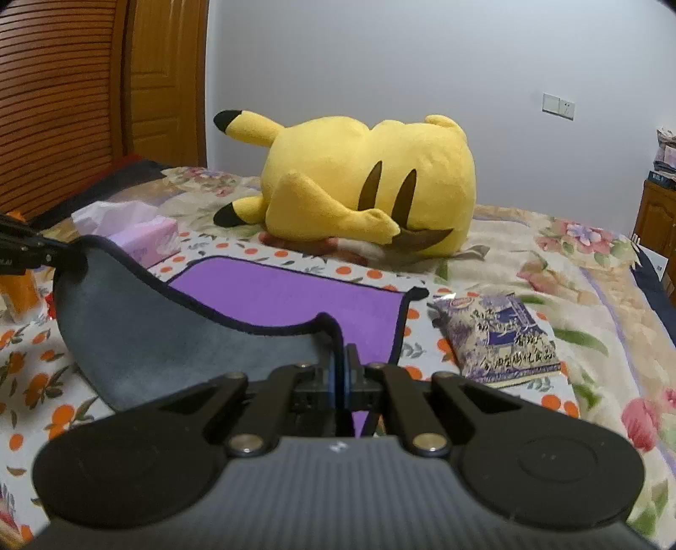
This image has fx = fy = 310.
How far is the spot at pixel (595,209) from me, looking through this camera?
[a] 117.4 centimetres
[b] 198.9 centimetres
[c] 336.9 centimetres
[a] 117.4 centimetres
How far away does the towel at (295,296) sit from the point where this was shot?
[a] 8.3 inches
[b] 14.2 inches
[b] 14.2 inches
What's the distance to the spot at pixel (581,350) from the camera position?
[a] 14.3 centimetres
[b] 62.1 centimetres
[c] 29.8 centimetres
[c] 29.8 centimetres
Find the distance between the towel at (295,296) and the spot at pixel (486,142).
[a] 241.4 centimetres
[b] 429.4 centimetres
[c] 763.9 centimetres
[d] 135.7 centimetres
[d] 135.7 centimetres
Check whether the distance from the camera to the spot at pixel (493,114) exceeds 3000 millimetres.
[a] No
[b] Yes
[a] No
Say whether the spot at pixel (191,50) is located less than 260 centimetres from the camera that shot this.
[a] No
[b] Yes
[b] Yes
